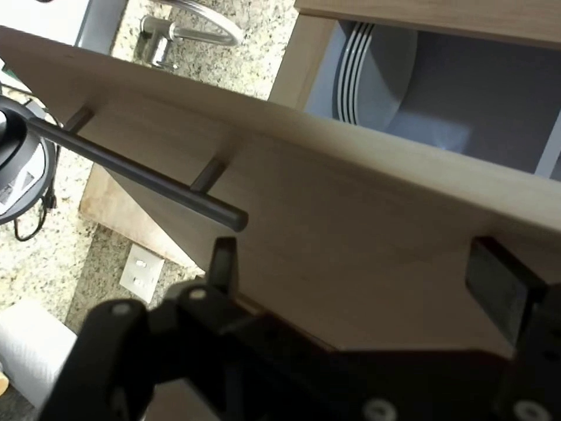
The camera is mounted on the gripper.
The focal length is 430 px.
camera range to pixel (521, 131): 0.711 m.
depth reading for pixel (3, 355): 0.952 m.
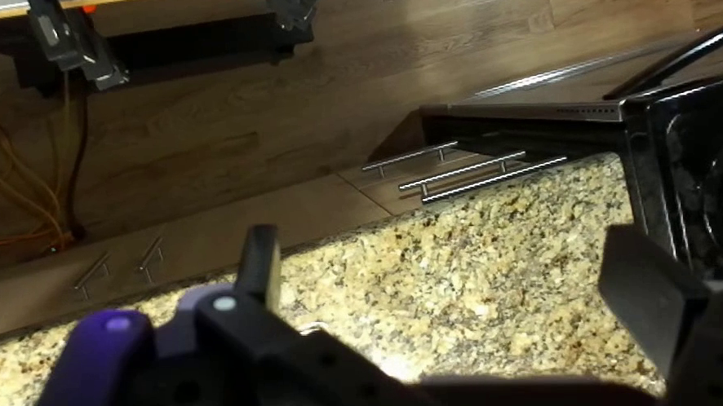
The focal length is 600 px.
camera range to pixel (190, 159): 1.429 m.
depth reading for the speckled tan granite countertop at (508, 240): 0.710 m.
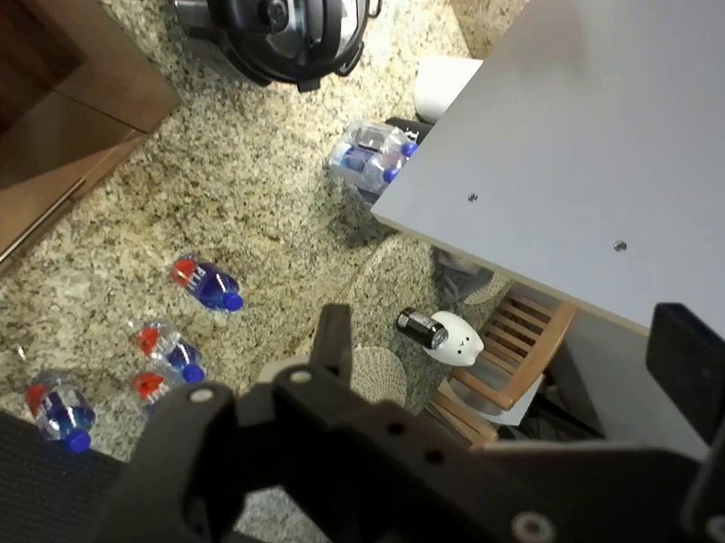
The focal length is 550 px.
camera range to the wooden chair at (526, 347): 1.698 m.
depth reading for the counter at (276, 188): 1.104 m.
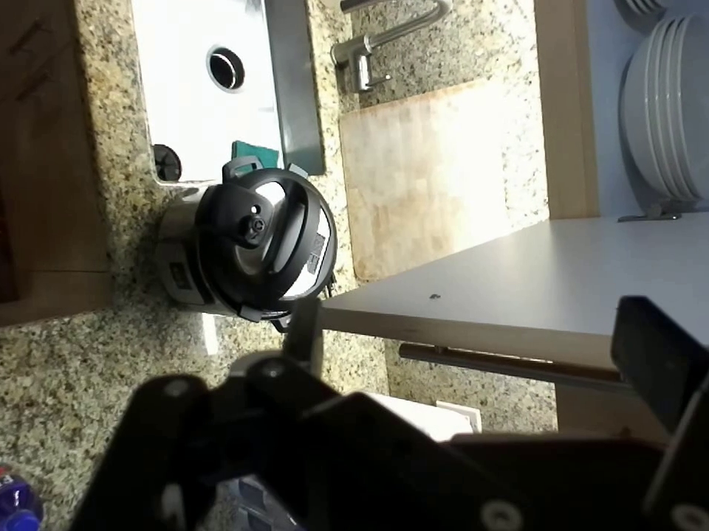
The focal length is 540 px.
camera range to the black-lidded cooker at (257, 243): 0.765 m.
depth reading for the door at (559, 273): 0.391 m.
